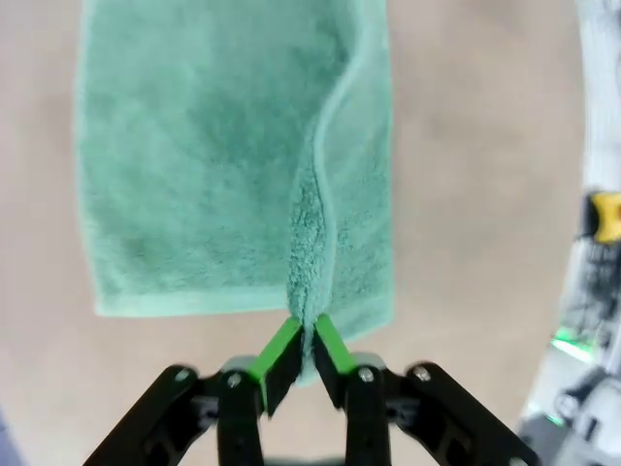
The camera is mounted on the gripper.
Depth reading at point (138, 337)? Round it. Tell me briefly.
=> The range from the camera to point (138, 337) is 9 inches.
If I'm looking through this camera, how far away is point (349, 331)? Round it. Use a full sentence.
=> The distance from the camera to point (349, 331) comes out to 10 inches.
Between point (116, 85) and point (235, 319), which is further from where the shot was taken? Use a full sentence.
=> Of point (235, 319) and point (116, 85), the more distant from the viewpoint is point (235, 319).
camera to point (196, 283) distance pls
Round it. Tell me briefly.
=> The distance from the camera to point (196, 283) is 9 inches.
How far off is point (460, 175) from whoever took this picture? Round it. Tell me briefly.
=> Along the camera's viewing axis, point (460, 175) is 10 inches out.
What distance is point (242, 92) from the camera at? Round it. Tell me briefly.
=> The z-distance from the camera to point (242, 92) is 8 inches.
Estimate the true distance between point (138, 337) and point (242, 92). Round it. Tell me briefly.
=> Straight-line distance, point (138, 337) to point (242, 92): 7 inches.
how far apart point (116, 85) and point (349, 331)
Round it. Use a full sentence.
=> A straight line from point (116, 85) to point (349, 331) would be 10 inches long.
